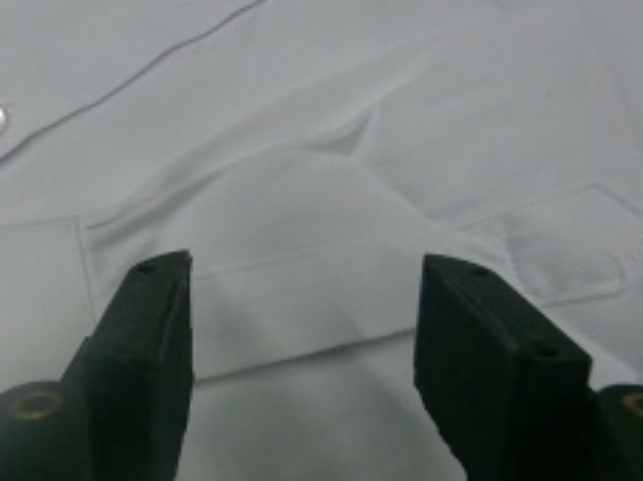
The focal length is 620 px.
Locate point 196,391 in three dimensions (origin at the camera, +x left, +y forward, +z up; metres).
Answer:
(0.025, 0.119, -0.030)

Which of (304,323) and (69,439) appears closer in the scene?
(69,439)

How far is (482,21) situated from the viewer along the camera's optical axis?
0.562ft

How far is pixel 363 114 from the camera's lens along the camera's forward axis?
0.504ft

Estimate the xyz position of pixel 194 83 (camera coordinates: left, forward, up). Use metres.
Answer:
(0.032, 0.153, 0.039)

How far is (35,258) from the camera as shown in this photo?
128 millimetres

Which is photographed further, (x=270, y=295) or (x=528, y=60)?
(x=528, y=60)

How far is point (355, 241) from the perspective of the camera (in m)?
0.137

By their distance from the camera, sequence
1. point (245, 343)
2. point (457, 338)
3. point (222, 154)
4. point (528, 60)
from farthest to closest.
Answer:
point (528, 60) → point (222, 154) → point (245, 343) → point (457, 338)

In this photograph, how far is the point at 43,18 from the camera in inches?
6.26

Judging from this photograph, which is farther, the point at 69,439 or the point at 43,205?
the point at 43,205

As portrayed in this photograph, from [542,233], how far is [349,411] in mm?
59

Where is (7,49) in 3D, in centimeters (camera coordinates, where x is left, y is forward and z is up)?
(8.2, 15.3, 5.0)

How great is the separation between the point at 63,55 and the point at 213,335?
86 mm

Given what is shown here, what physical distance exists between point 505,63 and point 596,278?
0.199 feet

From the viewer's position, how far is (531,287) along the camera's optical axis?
13.6 cm

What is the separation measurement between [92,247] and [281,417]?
0.055m

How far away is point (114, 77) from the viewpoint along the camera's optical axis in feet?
0.496

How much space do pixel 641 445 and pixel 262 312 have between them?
3.06 inches

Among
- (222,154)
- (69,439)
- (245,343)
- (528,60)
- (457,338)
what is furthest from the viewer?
(528,60)

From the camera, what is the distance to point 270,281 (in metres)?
0.131

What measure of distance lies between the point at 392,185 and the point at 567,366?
0.262 ft

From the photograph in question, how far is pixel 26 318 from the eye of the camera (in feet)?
0.400
